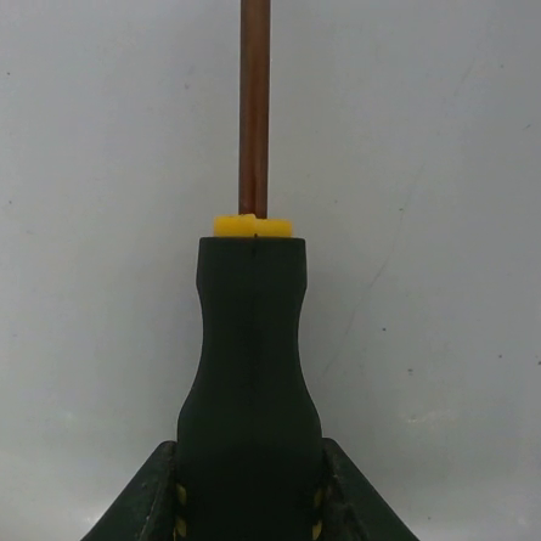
[request] To center the screwdriver at <252, 353> on the gripper's axis, what sideways and vertical motion is required, in cm?
[reply] 0.0 cm right, 3.2 cm up
[request] Work out how far the screwdriver at <252, 353> is from the camera's viewpoint. Measure in cm.
[reply] 7.3 cm
